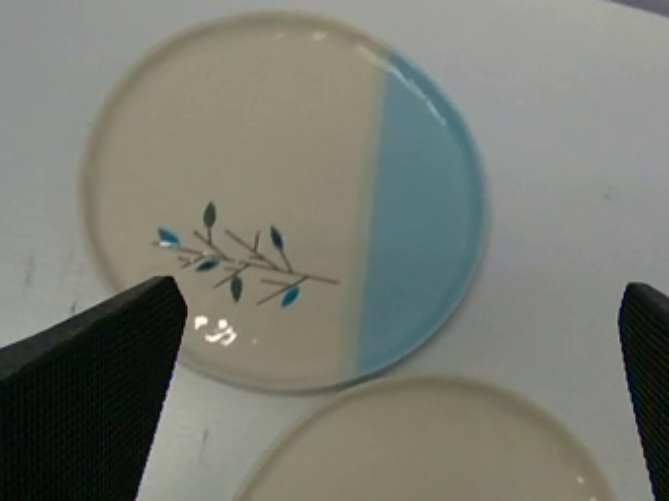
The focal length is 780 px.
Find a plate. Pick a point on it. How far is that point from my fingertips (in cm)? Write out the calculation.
Where the fingertips would meet: pixel (396, 294), depth ≈ 14.9 cm
Plate: pixel (279, 162), depth ≈ 41.2 cm
Ahead = object depth - fingertip depth = 41.2 - 14.9 = 26.3 cm
Right of the fingertips ≈ -7.3 cm
Down from the fingertips ≈ -3.9 cm
Straight-line distance = √(ahead² + right² + down²) = √(26.3² + (-7.3)² + (-3.9)²) = 27.6 cm
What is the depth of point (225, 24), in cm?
43.0
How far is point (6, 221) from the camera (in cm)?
36.7
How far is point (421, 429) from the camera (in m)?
0.382
